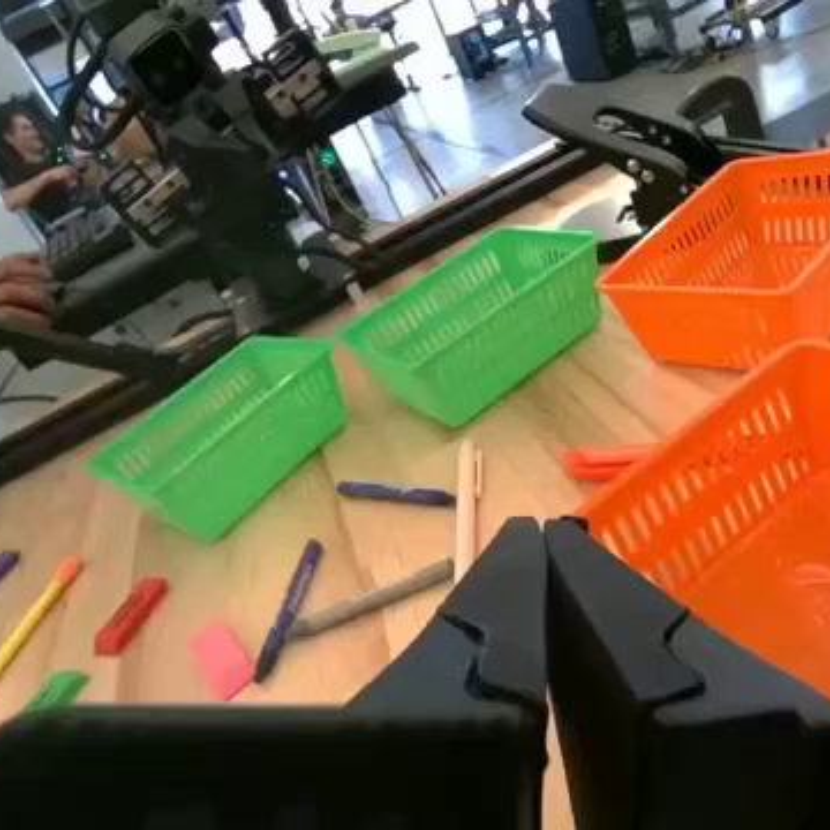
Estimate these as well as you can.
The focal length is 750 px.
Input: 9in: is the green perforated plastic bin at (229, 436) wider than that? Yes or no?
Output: no
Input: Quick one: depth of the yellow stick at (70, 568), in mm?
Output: 493mm
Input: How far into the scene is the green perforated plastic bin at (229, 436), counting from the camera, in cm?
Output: 44.4cm
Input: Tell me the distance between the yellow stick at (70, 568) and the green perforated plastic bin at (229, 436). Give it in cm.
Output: 15.9cm
